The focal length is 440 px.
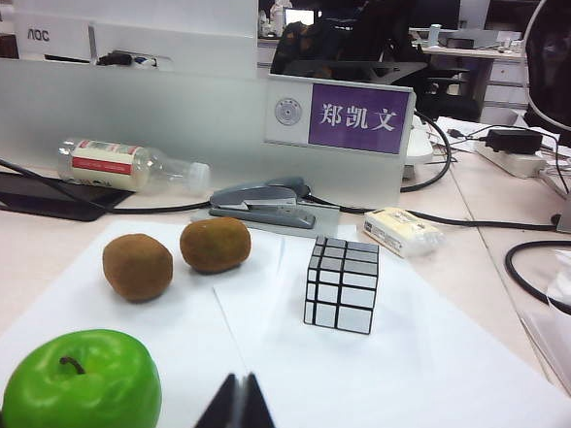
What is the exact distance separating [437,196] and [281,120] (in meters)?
0.27

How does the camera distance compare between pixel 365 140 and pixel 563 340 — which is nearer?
pixel 563 340

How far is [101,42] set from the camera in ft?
2.55

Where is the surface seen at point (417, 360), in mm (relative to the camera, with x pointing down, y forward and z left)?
(116, 353, -104)

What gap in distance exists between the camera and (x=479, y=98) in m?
3.61

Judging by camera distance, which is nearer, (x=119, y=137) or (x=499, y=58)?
(x=119, y=137)

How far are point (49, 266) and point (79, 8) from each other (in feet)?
1.81

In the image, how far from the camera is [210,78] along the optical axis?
22.97 inches

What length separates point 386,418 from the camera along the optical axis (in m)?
0.30

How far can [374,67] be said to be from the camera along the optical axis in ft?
2.61

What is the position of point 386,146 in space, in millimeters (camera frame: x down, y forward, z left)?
(-88, 574, -132)

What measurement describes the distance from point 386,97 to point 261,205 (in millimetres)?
204

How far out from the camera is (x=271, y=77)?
1.854 ft

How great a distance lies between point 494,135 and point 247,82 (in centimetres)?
47.6

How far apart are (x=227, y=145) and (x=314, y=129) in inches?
4.96

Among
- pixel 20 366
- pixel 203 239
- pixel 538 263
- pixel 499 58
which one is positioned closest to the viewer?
pixel 20 366

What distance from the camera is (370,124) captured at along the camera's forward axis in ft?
1.85

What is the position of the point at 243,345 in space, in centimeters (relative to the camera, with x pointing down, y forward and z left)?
(10.6, 35.6, 3.4)

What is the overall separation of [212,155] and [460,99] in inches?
125.81

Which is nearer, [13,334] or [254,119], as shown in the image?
[13,334]

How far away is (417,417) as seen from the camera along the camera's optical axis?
0.992ft

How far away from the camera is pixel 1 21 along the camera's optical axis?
943 mm

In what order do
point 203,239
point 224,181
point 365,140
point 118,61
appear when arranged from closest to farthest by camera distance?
point 203,239 → point 365,140 → point 224,181 → point 118,61
